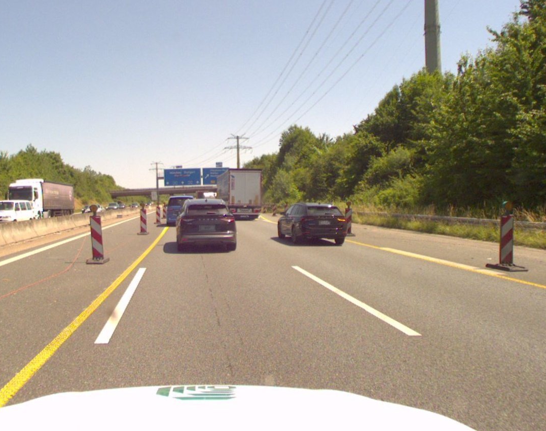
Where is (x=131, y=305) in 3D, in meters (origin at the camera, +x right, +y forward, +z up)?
(-2.14, 7.06, -1.32)

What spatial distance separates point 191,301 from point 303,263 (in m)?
5.04

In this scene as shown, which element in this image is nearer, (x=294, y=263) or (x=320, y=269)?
(x=320, y=269)

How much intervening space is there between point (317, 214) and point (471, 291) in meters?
8.07

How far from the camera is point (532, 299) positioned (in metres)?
8.39

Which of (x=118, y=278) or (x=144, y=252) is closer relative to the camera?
(x=118, y=278)

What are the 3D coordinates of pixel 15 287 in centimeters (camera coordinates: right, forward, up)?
(-471, 829, -130)

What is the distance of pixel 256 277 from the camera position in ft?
32.4

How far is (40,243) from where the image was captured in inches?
669

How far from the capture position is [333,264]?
39.7 feet

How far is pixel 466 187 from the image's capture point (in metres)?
29.6

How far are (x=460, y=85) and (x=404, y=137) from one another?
17.3 meters

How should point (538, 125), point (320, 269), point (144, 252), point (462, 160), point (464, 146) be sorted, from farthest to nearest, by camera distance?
point (464, 146)
point (462, 160)
point (538, 125)
point (144, 252)
point (320, 269)

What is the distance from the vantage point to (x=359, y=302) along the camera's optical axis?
766 centimetres

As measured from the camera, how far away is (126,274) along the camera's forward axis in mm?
9998

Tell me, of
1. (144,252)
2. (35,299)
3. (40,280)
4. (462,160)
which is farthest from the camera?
(462,160)

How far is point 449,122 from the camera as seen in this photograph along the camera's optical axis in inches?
1164

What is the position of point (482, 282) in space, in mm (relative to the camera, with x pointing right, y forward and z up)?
(3647, 9764, -1192)

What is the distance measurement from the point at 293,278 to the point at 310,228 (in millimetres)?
6793

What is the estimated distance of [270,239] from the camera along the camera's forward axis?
1985 centimetres

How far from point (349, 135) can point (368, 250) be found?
50871 mm

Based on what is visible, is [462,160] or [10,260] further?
[462,160]

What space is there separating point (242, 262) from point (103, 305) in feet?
18.5
